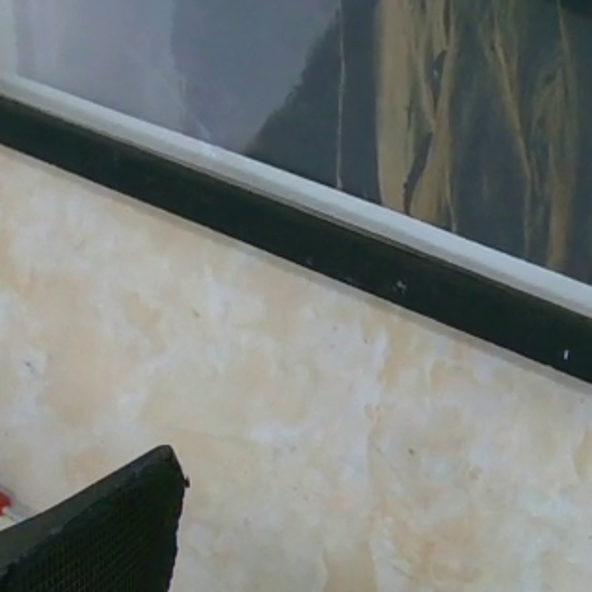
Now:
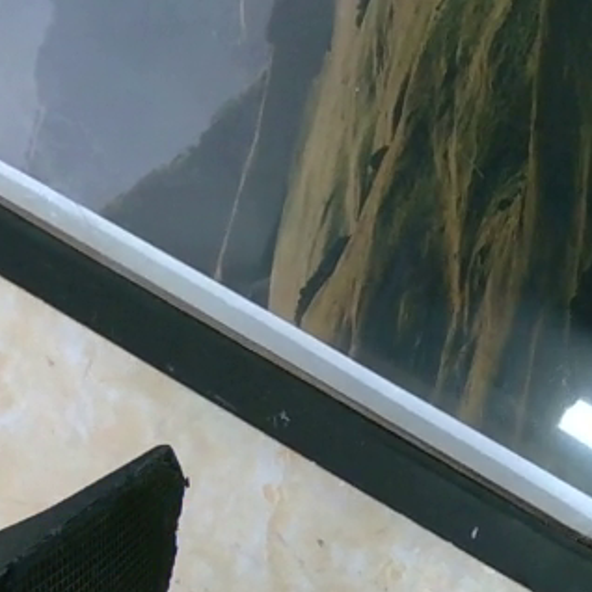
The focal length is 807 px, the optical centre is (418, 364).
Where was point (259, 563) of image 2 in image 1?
[362, 470]
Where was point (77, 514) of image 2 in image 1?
on the gripper
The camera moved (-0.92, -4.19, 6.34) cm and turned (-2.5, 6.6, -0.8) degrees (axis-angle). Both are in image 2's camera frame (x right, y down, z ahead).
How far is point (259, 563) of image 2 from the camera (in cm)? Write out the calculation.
In image 1: (362, 470)
Lens distortion: small
Without the rotation = (362, 470) rotated by (2.5, -6.6, 0.8) degrees = (267, 434)
Shift in y = 434 - 563 = -129 px
Pixels from centre = 434 - 364 = 70 px
Depth = (focal length * move down - pixels from centre * move ahead) / shift = (807 * (-4.19) - 70 * 6.34) / (-129) = (-3381.33 - 443.8) / (-129) = -3825.13 / (-129) = 29.7 cm
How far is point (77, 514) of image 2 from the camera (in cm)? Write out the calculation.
In image 1: it moves with the camera, so can't triangulate
Depth by eye: about 10.6 cm
